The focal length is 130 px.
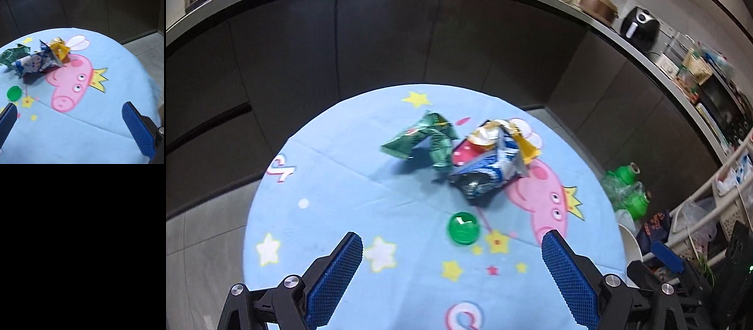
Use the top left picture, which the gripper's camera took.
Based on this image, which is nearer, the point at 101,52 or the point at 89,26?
the point at 101,52

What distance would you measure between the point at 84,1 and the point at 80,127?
2.762ft

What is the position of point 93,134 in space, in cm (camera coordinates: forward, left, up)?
(19.5, -1.9, -8.4)

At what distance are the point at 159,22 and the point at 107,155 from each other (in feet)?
4.876

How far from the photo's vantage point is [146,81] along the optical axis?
24.1 centimetres

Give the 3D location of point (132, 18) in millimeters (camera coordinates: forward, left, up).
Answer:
(1018, -476, 560)

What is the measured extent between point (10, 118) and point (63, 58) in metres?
0.229

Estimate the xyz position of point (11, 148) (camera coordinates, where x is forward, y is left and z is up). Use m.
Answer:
(0.189, 0.124, -0.127)

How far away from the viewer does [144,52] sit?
1097mm

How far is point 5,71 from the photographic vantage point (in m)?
0.333

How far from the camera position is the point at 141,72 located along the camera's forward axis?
0.256 m

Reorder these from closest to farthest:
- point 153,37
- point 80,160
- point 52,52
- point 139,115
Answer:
point 139,115 → point 80,160 → point 52,52 → point 153,37

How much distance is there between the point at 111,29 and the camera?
102.7cm

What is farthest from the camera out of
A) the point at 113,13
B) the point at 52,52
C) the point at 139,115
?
the point at 113,13

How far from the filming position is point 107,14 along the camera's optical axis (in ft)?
2.983

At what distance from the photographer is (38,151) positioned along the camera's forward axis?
18.7 centimetres

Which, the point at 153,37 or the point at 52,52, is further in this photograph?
the point at 153,37

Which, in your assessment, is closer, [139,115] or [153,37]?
[139,115]

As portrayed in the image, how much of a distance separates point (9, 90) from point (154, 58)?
3.725 feet

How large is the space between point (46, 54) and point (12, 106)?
0.208 meters

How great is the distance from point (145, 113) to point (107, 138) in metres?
0.076

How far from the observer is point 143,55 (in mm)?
1072

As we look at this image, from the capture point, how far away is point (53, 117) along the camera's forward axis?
22.6 cm
